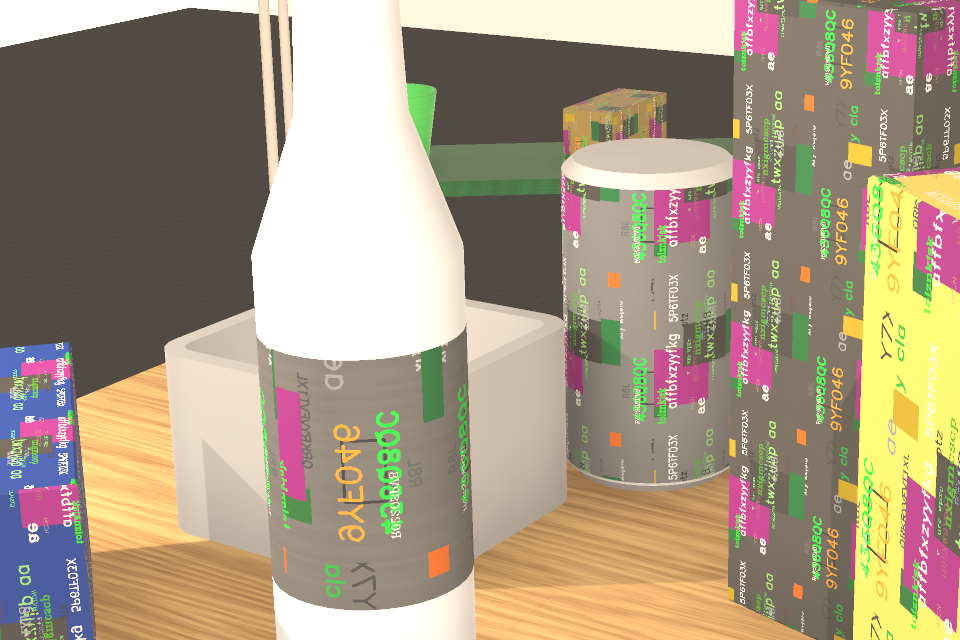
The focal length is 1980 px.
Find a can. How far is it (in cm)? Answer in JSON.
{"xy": [647, 311], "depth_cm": 71.5}
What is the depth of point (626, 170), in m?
0.709
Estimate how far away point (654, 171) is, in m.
0.707
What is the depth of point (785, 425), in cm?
61.3
